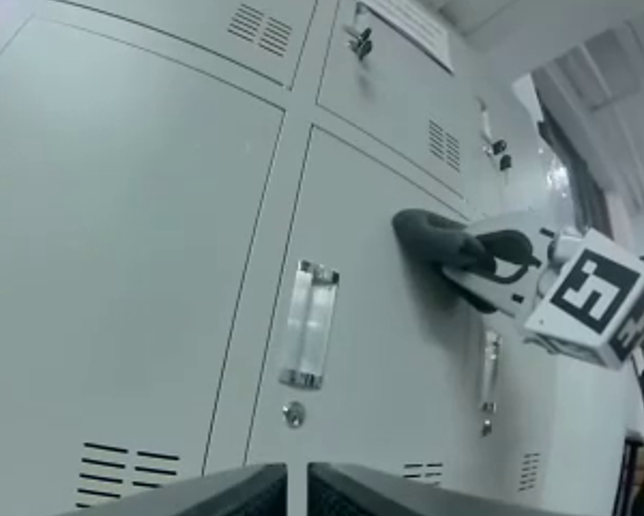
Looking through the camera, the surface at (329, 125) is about 0.34m away.
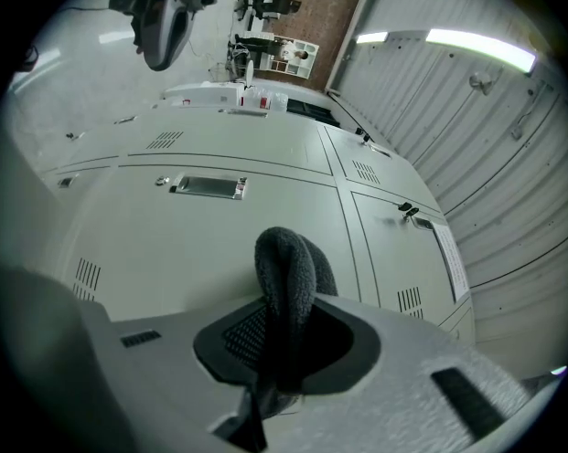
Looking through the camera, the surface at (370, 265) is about 0.16m away.
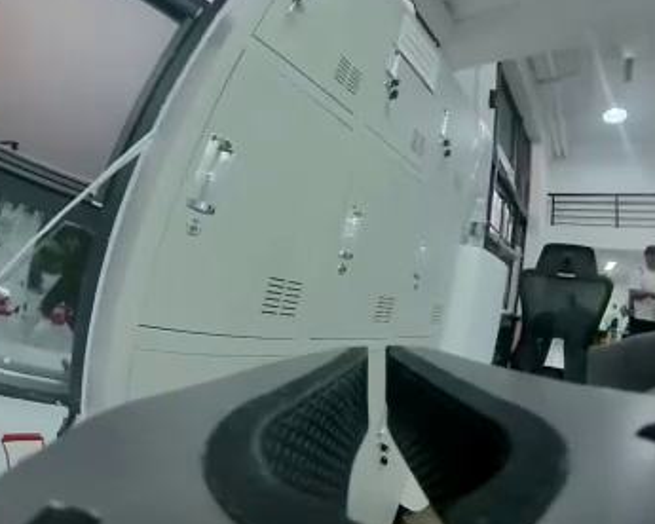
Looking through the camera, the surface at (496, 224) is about 3.54m away.
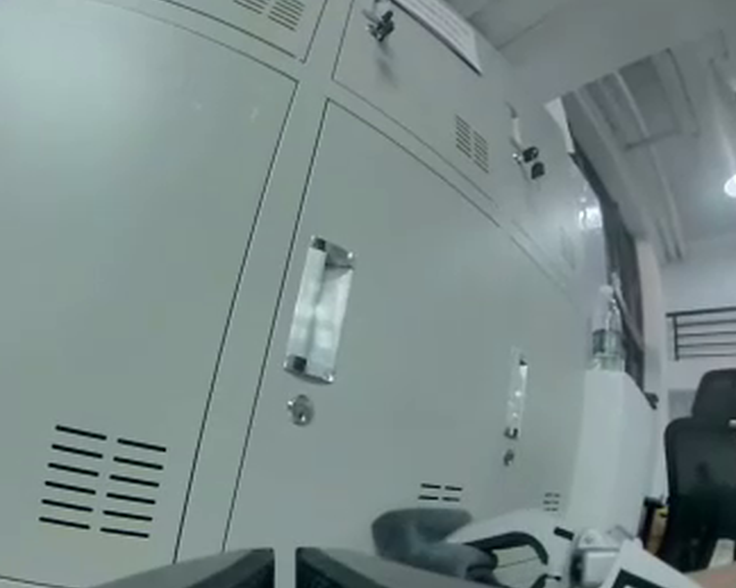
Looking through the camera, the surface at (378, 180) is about 0.33m away.
